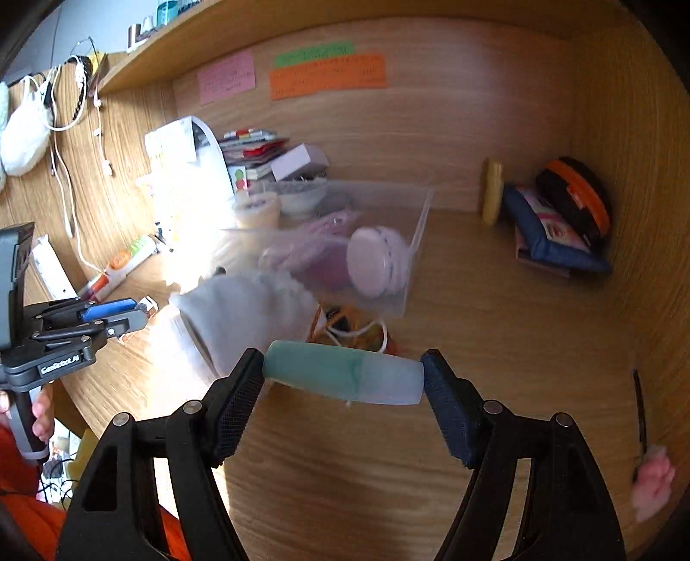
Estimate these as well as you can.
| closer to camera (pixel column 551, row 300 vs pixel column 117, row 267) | pixel column 551, row 300 |
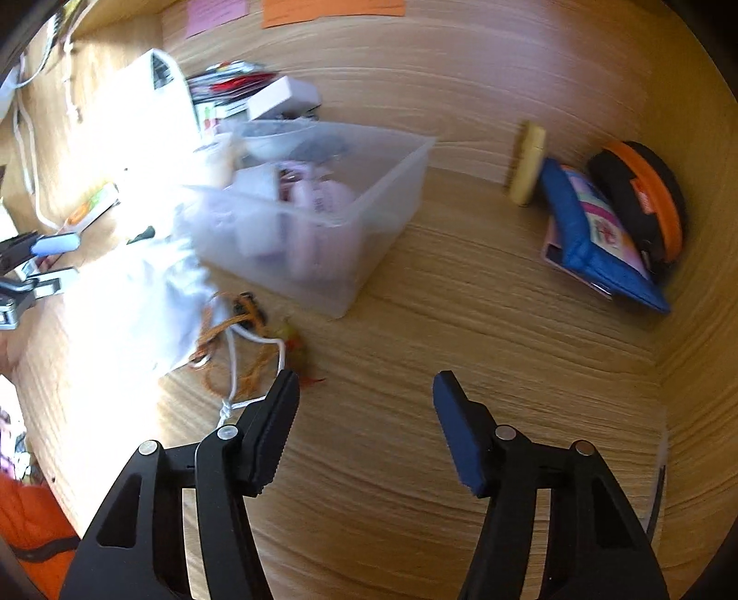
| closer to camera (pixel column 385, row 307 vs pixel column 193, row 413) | pixel column 193, row 413 |
